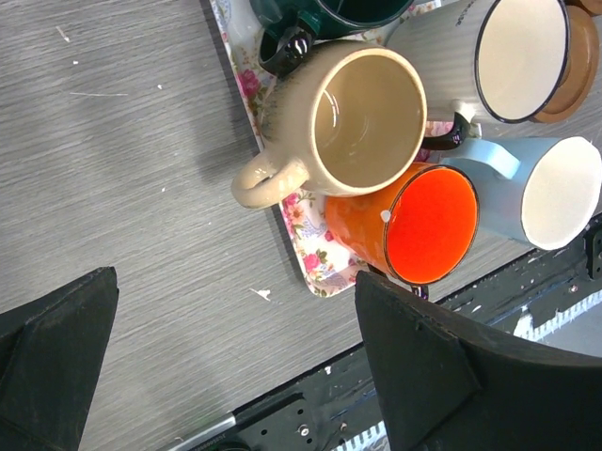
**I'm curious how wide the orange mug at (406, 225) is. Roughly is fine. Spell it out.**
ten centimetres

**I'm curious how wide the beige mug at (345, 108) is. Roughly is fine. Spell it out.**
ten centimetres

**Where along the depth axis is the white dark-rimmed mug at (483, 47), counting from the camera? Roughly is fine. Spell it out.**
twenty-seven centimetres

